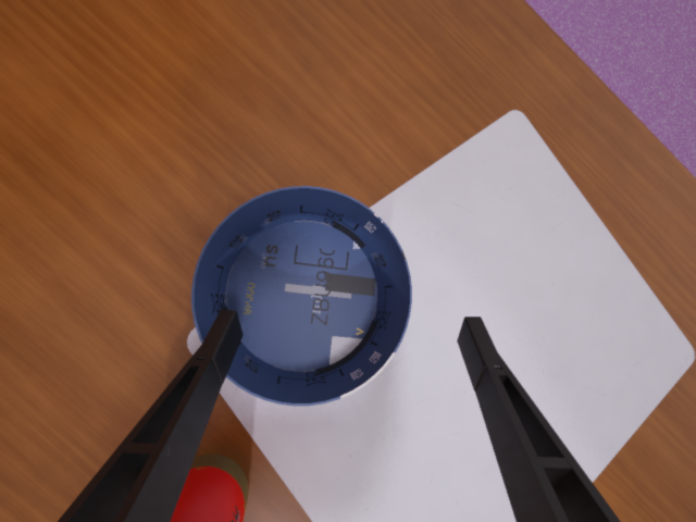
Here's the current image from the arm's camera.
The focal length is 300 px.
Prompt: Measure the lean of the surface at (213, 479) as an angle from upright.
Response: 0°

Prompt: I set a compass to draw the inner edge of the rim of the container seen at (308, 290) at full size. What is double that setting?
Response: 11 centimeters

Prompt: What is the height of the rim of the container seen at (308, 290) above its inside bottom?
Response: 6 centimeters

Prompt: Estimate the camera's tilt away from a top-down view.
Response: 13°

